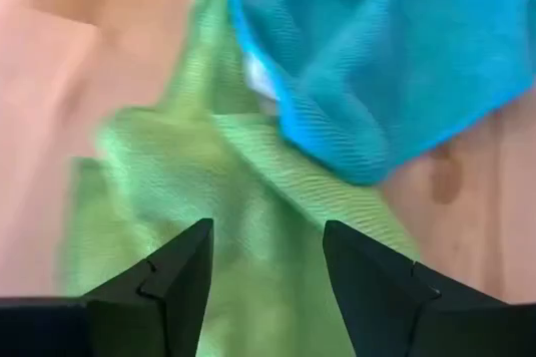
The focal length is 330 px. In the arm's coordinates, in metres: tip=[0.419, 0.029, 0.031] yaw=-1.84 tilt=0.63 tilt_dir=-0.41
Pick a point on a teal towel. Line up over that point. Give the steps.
Teal towel: pixel (391, 66)
Where the gripper would land: (261, 244)
Gap right in the image ≈ 0.067 m
Gap up in the image ≈ 0.089 m
Image right, in the arm's axes = (cos(yaw), sin(yaw)) = (cos(-1.84), sin(-1.84)) = (-0.266, -0.964)
Image up, in the arm's axes = (-sin(yaw), cos(yaw)) = (0.964, -0.266)
Move = gap right × image right + gap up × image up = 0.067 × (-0.266, -0.964) + 0.089 × (0.964, -0.266) = (0.068, -0.088) m
Goal = tip + move = (0.419, 0.029) + (0.068, -0.088) = (0.487, -0.059) m
Length of the move = √(0.068² + (-0.088)²) = 0.111 m
Already lined up (within 0.02 m)? 0.111 ≥ 0.02, so no
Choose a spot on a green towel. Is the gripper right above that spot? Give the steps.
Green towel: pixel (199, 161)
Where the gripper would land: (261, 244)
Gap right in the image ≈ -0.029 m
Gap up in the image ≈ 0.036 m
Image right, in the arm's axes = (cos(yaw), sin(yaw)) = (cos(-1.84), sin(-1.84)) = (-0.266, -0.964)
Image up, in the arm's axes = (-sin(yaw), cos(yaw)) = (0.964, -0.266)
Move = gap right × image right + gap up × image up = -0.029 × (-0.266, -0.964) + 0.036 × (0.964, -0.266) = (0.042, 0.018) m
Goal = tip + move = (0.419, 0.029) + (0.042, 0.018) = (0.461, 0.047) m
Length of the move = √(0.042² + 0.018²) = 0.046 m
Lined up (within 0.02 m)? 0.046 ≥ 0.02, so no
